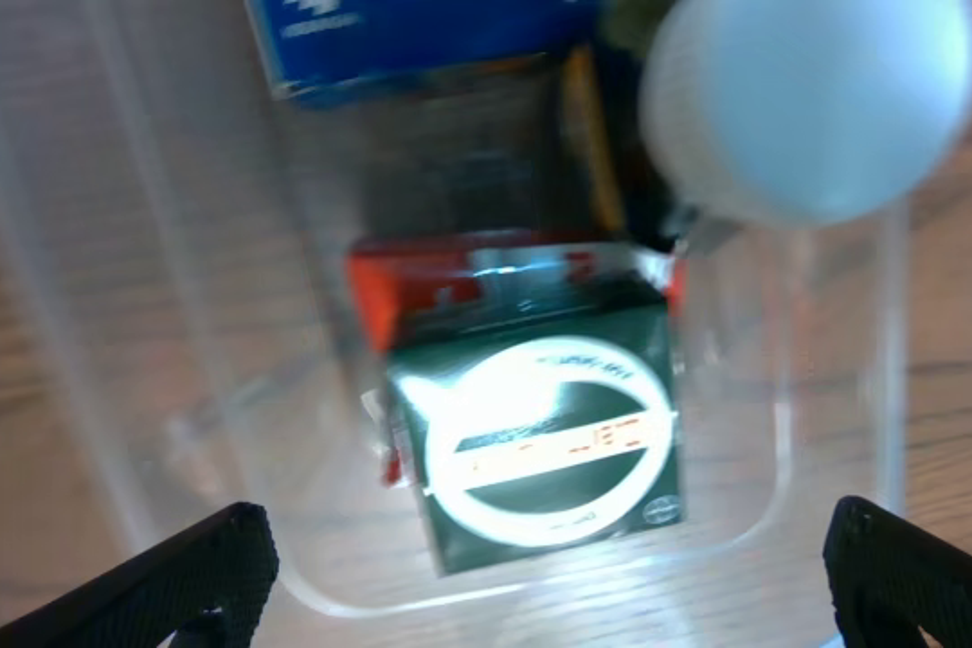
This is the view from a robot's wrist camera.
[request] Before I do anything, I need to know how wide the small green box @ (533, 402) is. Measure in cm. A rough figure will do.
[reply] About 7 centimetres, judging by the image.
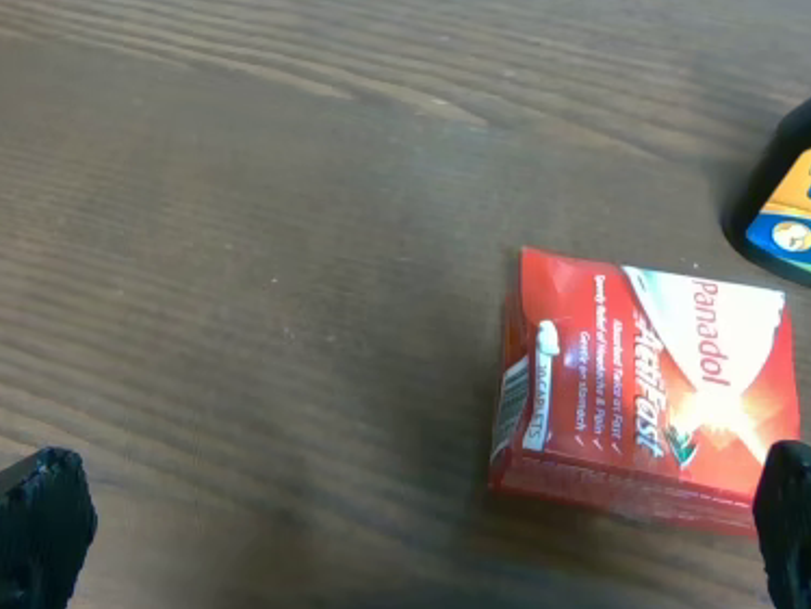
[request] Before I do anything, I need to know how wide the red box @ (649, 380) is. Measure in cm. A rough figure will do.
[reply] About 8 centimetres, judging by the image.
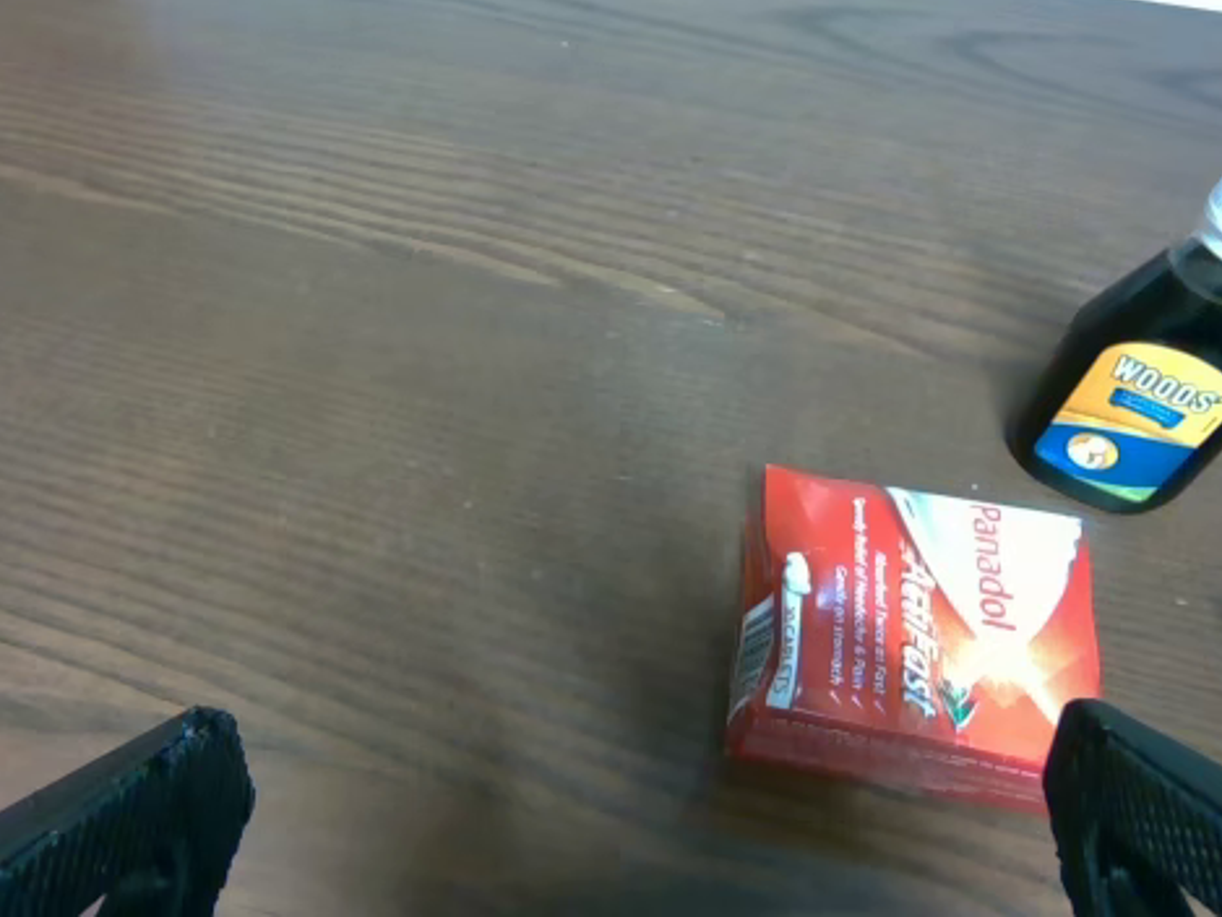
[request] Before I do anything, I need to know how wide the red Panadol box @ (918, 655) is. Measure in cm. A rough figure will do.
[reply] About 8 centimetres, judging by the image.
